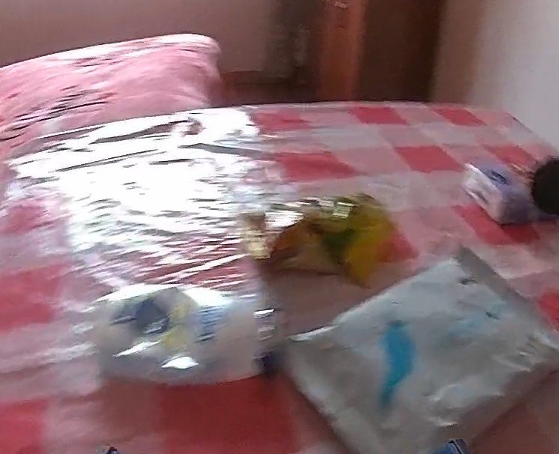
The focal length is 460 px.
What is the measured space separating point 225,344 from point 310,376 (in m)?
0.040

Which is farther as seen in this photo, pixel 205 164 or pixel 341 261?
pixel 205 164

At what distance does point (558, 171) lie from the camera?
0.126 meters

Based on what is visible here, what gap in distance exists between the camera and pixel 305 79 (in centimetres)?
247.3

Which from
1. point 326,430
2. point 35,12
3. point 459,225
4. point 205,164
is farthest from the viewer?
point 35,12

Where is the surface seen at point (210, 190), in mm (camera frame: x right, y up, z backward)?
(-54, 29, -357)

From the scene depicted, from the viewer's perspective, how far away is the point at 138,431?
18.0 centimetres

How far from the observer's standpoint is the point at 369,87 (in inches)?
65.25

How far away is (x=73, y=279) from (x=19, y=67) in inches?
61.75

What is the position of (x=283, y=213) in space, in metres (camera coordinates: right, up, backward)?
(0.002, 0.008, -0.272)

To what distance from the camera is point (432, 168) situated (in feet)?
1.313

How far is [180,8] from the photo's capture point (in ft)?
7.798

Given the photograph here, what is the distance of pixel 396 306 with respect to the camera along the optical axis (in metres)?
0.215

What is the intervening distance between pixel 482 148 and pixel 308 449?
1.274 ft

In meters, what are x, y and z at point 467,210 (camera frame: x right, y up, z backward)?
(0.147, 0.018, -0.342)

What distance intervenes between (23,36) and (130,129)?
8.038 ft

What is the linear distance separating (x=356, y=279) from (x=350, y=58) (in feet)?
5.243

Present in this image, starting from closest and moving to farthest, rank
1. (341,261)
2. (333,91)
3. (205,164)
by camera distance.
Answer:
1. (341,261)
2. (205,164)
3. (333,91)

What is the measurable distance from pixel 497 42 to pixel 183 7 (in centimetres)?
178.3

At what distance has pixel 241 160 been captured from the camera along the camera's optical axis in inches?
15.74

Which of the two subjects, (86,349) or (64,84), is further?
(64,84)

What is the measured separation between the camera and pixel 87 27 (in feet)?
7.601

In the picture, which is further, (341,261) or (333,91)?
(333,91)
